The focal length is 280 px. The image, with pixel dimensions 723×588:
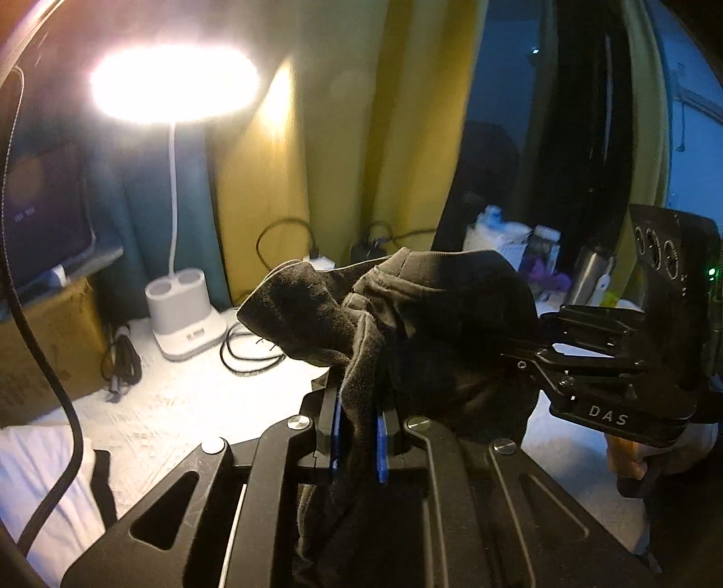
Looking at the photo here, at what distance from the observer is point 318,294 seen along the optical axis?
0.351ft

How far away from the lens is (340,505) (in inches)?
3.31

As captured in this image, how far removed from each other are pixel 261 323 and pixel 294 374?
0.225 metres

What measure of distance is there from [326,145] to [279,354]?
27.4cm

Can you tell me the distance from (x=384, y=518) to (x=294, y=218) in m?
0.340

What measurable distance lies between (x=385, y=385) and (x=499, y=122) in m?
0.706

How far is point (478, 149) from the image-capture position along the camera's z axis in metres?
0.514

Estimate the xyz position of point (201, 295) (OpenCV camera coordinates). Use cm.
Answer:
(-21.6, -0.7, 33.8)

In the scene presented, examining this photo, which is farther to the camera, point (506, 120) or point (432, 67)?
point (506, 120)

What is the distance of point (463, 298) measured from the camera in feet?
0.462

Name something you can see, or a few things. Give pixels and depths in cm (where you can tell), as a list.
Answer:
- white textured table (172, 407): 23.3 cm
- cardboard box (50, 344)
- lit desk lamp (176, 86)
- small dark olive-brown garment (429, 326): 14.2 cm

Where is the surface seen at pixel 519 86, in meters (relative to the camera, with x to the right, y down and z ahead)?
(0.445, -0.594, 0.503)

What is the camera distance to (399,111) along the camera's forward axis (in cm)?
33.1

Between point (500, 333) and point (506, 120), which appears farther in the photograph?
point (506, 120)

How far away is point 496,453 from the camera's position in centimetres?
6.1

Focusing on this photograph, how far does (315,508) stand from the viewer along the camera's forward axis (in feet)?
0.281

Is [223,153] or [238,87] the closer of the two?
[238,87]

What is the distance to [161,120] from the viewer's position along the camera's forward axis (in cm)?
18.7
